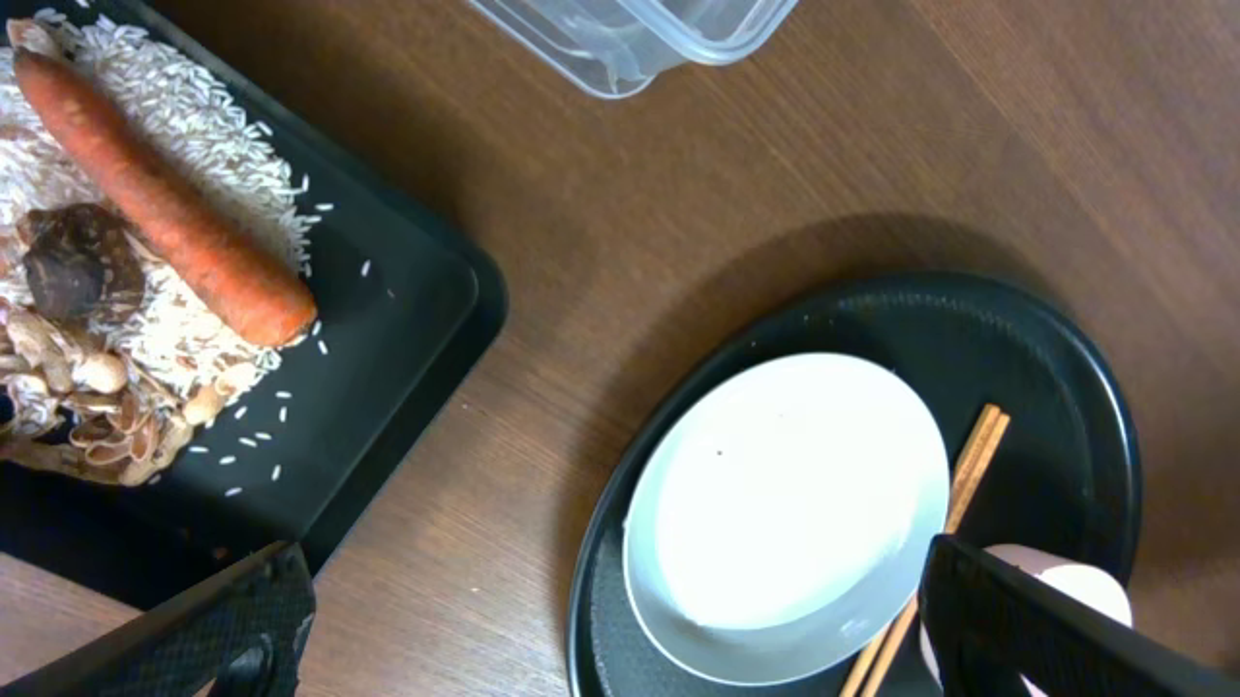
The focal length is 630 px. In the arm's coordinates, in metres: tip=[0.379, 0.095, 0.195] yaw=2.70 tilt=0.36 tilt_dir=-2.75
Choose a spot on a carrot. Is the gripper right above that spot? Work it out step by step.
Carrot: at (252, 291)
Where the gripper would land: (509, 341)
Offset right in the picture ≈ -0.094 m
Offset up in the picture ≈ 0.028 m
Picture right, in the arm's axes = (cos(yaw), sin(yaw)) = (cos(2.70), sin(2.70)) = (-0.904, 0.427)
Picture up, in the arm's axes = (-sin(yaw), cos(yaw)) = (-0.427, -0.904)
Move = offset right × picture right + offset up × picture up = -0.094 × (-0.904, 0.427) + 0.028 × (-0.427, -0.904) = (0.073, -0.065) m
New position = tip + move = (0.379, 0.095) + (0.073, -0.065) = (0.452, 0.030) m
Length of the move = √(0.073² + (-0.065)²) = 0.098 m
Lined up (within 0.02 m)? 0.098 ≥ 0.02, so no
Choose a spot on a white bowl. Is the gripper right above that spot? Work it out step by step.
White bowl: at (789, 504)
Where the gripper would land: (509, 341)
Offset right in the picture ≈ 0.149 m
Offset up in the picture ≈ -0.095 m
Picture right, in the arm's axes = (cos(yaw), sin(yaw)) = (cos(2.70), sin(2.70)) = (-0.904, 0.427)
Picture up, in the arm's axes = (-sin(yaw), cos(yaw)) = (-0.427, -0.904)
Move = offset right × picture right + offset up × picture up = 0.149 × (-0.904, 0.427) + (-0.095) × (-0.427, -0.904) = (-0.094, 0.150) m
New position = tip + move = (0.379, 0.095) + (-0.094, 0.150) = (0.285, 0.245) m
Length of the move = √((-0.094)² + 0.150²) = 0.177 m
Lined up (within 0.02 m)? 0.177 ≥ 0.02, so no
